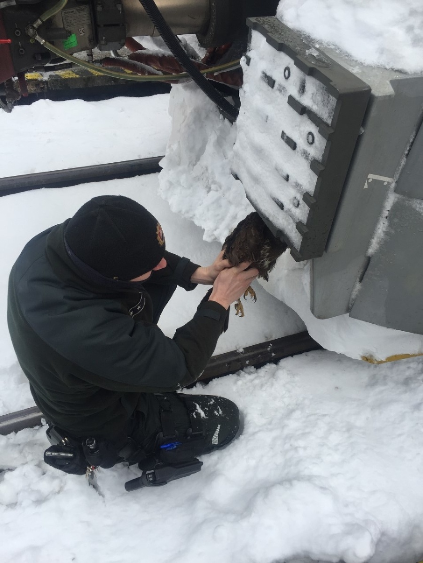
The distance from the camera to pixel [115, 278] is 1.807 m.
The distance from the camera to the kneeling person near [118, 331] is 1.806 m.
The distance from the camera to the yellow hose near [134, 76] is 2.676 m.
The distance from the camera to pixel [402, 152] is 1.793 m.
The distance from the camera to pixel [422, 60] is 1.701 m.
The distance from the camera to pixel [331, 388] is 2.503 m.
